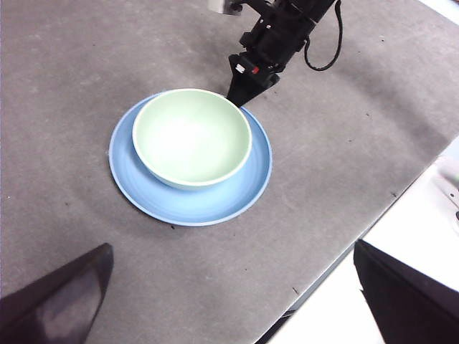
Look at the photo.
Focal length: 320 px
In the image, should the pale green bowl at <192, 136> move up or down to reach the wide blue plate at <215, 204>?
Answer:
down
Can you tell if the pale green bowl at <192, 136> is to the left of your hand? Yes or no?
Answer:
yes
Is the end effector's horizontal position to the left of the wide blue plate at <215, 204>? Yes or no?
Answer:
no
